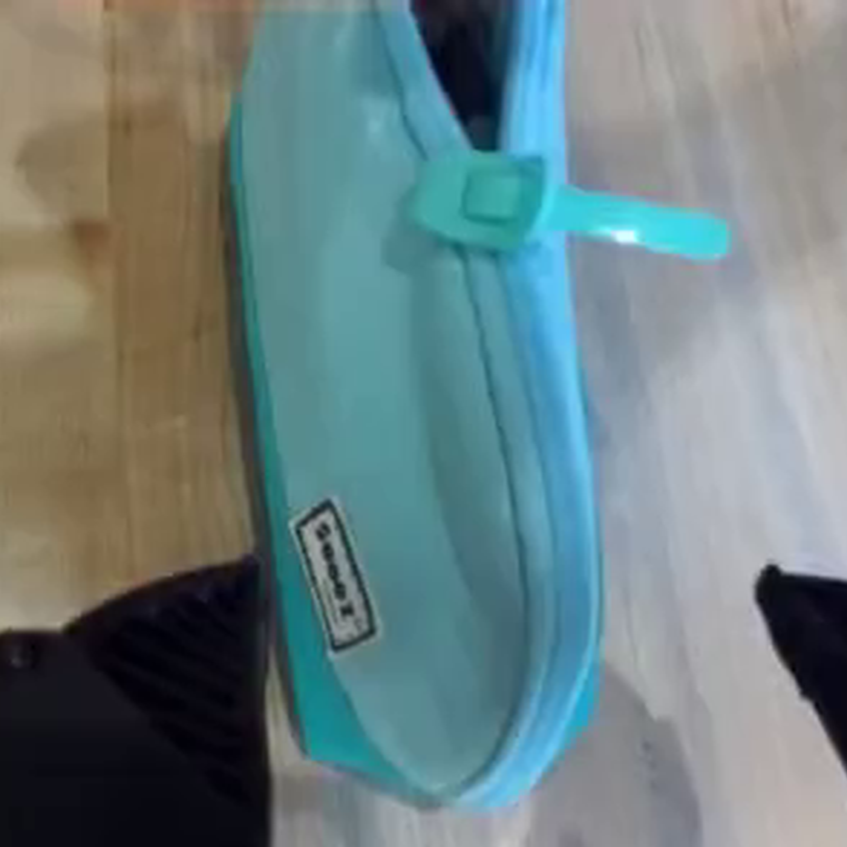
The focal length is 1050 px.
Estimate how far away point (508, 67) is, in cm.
21.3
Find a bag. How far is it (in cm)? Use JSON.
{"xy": [419, 413], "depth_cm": 21.7}
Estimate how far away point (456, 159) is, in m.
0.21
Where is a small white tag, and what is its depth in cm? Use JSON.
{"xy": [335, 577], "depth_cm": 24.0}
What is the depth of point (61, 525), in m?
0.28
